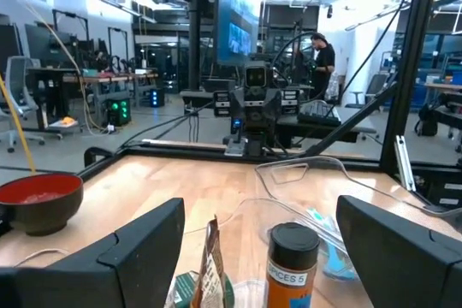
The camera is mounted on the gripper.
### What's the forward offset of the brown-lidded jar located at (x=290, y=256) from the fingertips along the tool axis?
roughly 96 millimeters

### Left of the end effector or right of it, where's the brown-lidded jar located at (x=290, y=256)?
right

